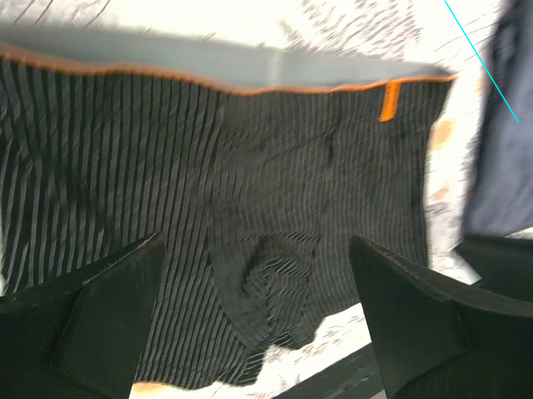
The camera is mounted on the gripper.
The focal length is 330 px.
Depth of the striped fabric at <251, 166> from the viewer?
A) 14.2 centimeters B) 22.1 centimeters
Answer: B) 22.1 centimeters
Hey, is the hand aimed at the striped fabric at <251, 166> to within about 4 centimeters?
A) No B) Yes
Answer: B) Yes
